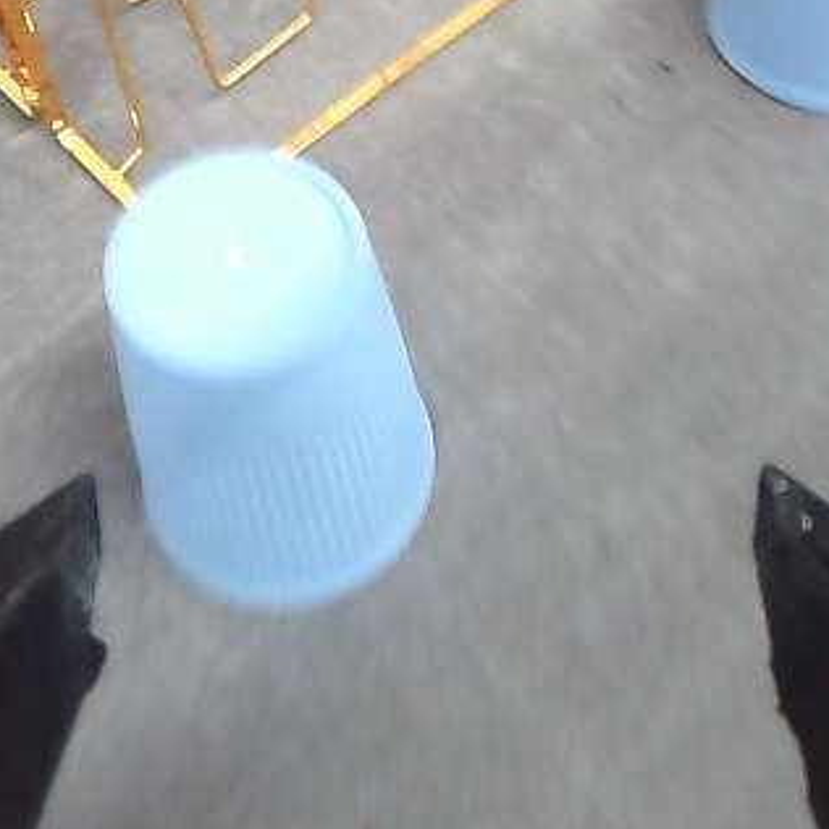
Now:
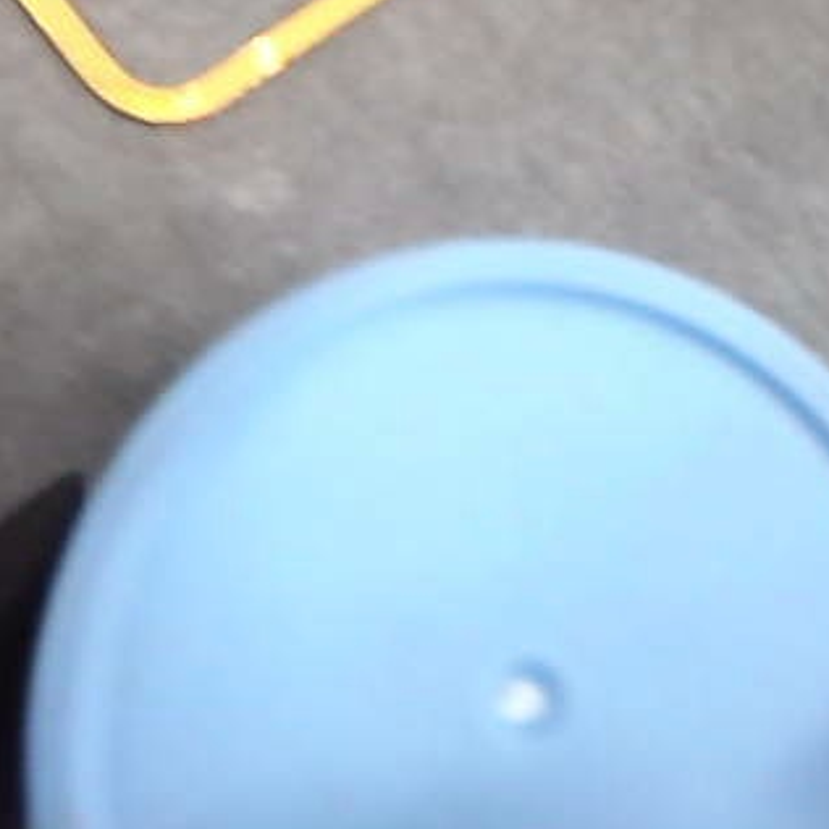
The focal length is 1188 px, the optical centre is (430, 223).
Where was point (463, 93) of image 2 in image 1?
hidden
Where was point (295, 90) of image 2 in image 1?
hidden
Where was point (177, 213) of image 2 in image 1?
hidden
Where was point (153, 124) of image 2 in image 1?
hidden
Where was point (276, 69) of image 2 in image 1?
hidden
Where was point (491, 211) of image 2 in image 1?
hidden
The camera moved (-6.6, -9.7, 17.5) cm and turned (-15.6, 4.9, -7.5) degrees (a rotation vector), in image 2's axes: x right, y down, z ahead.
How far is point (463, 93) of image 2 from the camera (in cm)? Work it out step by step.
In image 1: hidden, so can't triangulate
Estimated depth ≈ 20.0 cm
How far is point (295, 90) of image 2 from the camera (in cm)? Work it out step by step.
In image 1: hidden, so can't triangulate
Estimated depth ≈ 19.7 cm
